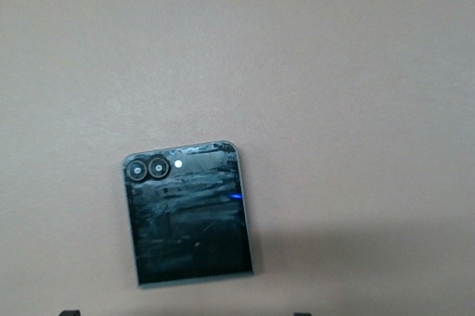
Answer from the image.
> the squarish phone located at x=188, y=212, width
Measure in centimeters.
I'd estimate 7.2 cm.
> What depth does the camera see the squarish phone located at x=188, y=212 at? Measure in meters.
0.223 m or so.
